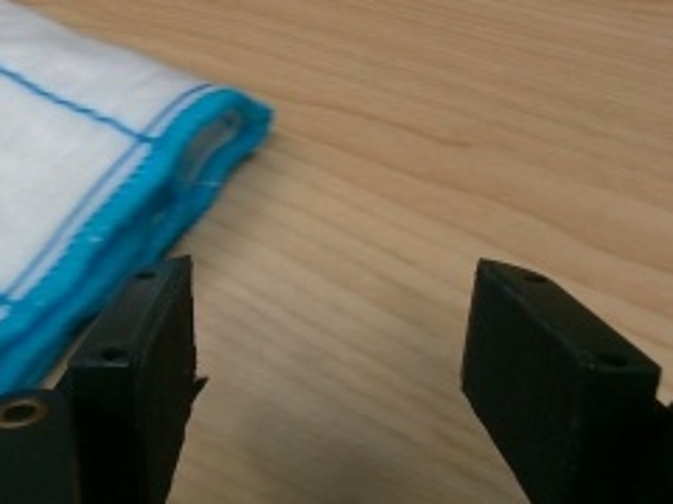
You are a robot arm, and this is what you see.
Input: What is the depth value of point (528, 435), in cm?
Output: 8.3 centimetres.
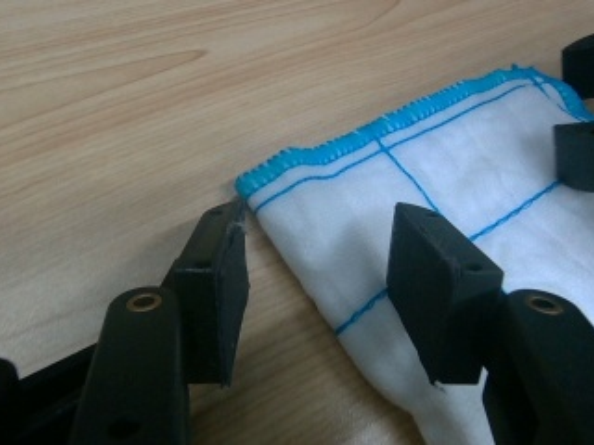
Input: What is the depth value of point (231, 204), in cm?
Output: 9.3 centimetres.
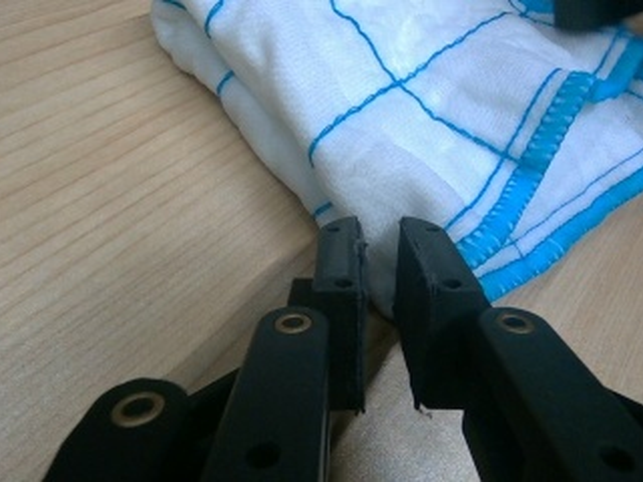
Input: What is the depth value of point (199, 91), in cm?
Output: 13.5 centimetres.
